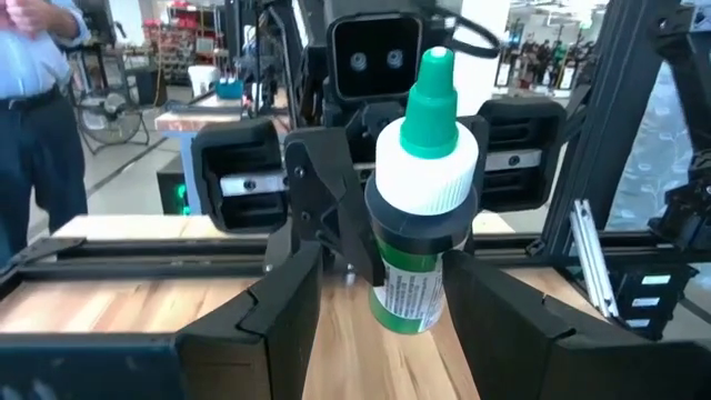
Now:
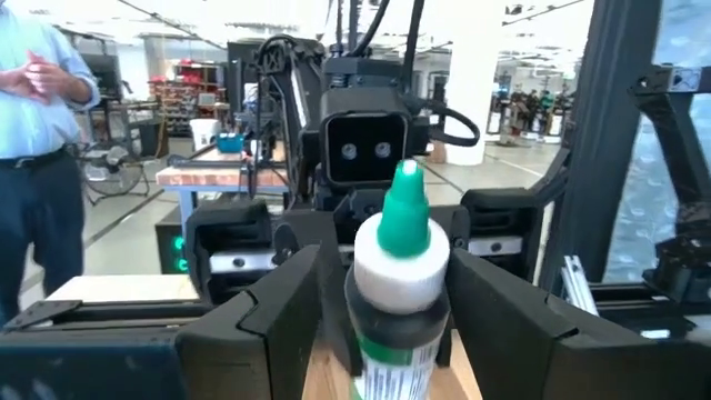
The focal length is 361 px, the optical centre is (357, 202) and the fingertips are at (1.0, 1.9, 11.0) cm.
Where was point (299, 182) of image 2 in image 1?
[303, 103]
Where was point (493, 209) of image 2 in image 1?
[512, 121]
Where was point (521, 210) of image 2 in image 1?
[542, 120]
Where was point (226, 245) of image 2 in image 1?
[234, 168]
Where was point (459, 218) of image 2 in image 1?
[477, 129]
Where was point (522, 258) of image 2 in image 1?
[540, 170]
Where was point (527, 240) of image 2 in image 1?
[546, 152]
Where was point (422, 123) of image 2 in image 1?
[437, 27]
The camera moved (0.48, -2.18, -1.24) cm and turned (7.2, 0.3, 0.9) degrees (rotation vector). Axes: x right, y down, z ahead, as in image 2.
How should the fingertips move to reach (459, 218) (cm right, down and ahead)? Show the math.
In image 1: (477, 129)
Lens distortion: small
Without the rotation = (477, 129) rotated by (-7.2, -0.3, -0.9) degrees = (472, 174)
Parallax in y = 174 − 218 = -44 px
Pixels from centre = 174 − 202 = -28 px
Depth = (focal length × move down − pixels from centre × move ahead) ÷ parallax = (361 × (-2.18) − (-28) × (-1.24)) ÷ (-44) = (-786.98 − 34.72) ÷ (-44) = -821.7 ÷ (-44) = 18.7 cm
Right of the camera = (x − centre x) × depth ÷ focal length = (459 − 357) × 18.7 ÷ 361 = 5.3 cm
Down from the camera = (y − centre y) × depth ÷ focal length = (218 − 202) × 18.7 ÷ 361 = 0.8 cm
From the fingertips = (right, down, depth) − fingertips = (5.3, 0.8, 18.7) − (1.0, 1.9, 11.0) = (4.3, -1.1, 7.7) cm
Would the fingertips close on that exact spot? no
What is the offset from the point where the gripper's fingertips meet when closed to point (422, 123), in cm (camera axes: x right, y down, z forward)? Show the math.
In image 1: (437, 27)
Lens distortion: small
Without the rotation = (437, 27) rotated by (-7.2, -0.3, -0.9) degrees = (429, 79)
Parallax in y = 79 − 123 = -44 px
Pixels from centre = 79 − 202 = -123 px
Depth = (focal length × move down − pixels from centre × move ahead) ÷ parallax = (361 × (-2.18) − (-123) × (-1.24)) ÷ (-44) = (-786.98 − 152.52) ÷ (-44) = -939.5 ÷ (-44) = 21.4 cm
Right of the camera = (x − centre x) × depth ÷ focal length = (422 − 357) × 21.4 ÷ 361 = 3.9 cm
Down from the camera = (y − centre y) × depth ÷ focal length = (123 − 202) × 21.4 ÷ 361 = -4.7 cm
From the fingertips = (right, down, depth) − fingertips = (3.9, -4.7, 21.4) − (1.0, 1.9, 11.0) = (2.9, -6.6, 10.4) cm
Would the fingertips close on that exact spot? no
